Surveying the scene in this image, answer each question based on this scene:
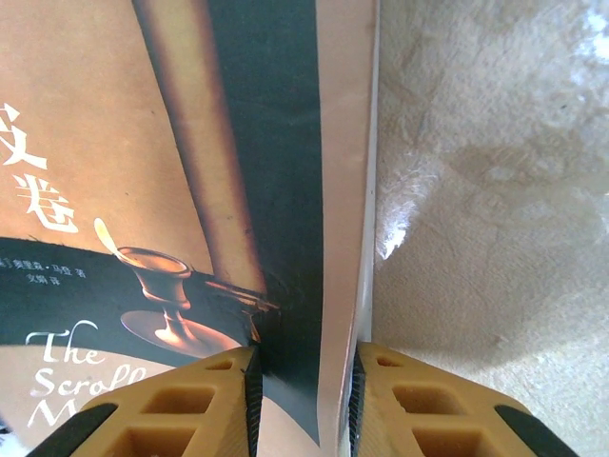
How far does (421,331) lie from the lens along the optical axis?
0.283 ft

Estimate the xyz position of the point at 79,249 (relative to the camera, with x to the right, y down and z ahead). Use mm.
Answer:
(-55, 5, 90)

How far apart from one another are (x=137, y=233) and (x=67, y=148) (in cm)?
2.2

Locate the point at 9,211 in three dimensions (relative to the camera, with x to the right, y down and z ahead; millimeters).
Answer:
(-71, -4, 88)

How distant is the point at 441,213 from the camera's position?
6.5 cm

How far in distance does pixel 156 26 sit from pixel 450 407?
81mm

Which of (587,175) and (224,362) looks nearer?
(587,175)

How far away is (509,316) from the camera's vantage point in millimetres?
76

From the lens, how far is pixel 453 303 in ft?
0.26

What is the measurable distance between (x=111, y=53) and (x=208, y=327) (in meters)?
0.06

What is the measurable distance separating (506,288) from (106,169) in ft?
0.27

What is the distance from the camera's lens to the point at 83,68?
0.06 meters

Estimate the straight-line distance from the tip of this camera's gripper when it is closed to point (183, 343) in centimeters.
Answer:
3.6

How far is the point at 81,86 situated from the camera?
6.5cm

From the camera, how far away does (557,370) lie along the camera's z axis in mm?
80

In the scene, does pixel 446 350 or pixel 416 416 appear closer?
pixel 416 416

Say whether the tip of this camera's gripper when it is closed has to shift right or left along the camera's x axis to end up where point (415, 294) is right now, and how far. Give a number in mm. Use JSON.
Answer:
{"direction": "right", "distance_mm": 22}

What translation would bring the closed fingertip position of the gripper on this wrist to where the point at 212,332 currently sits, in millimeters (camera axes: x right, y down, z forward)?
(-24, -9, -1)

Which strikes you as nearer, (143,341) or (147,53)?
(147,53)

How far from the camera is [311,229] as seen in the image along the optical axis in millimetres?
66

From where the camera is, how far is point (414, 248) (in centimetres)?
7.2

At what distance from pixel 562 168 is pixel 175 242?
2.82 inches

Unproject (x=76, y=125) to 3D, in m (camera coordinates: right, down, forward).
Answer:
(-0.044, -0.019, 0.070)
